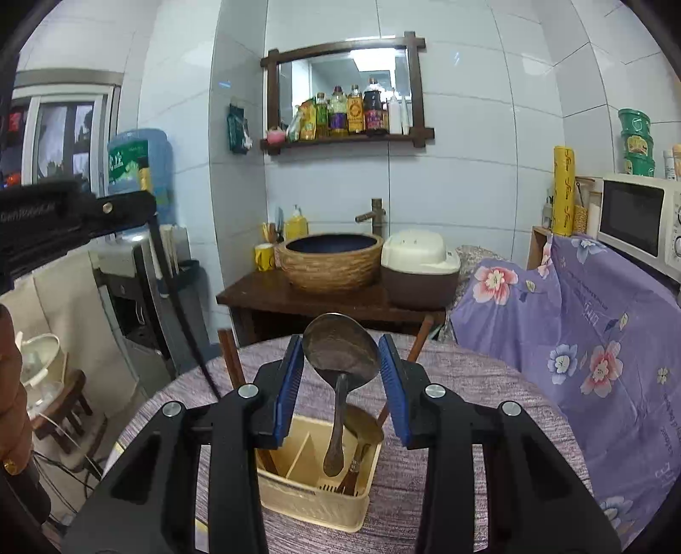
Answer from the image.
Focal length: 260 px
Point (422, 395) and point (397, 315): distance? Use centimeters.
Roughly 68.1 centimeters in a straight line.
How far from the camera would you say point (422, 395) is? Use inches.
Close to 2.9 inches.
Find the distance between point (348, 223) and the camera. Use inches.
Roughly 45.9 inches.
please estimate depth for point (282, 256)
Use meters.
Maybe 0.861 meters.
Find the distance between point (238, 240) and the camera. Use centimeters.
Point (238, 240) sits about 102.1 centimeters away.
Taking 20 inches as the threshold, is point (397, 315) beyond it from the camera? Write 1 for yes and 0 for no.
1
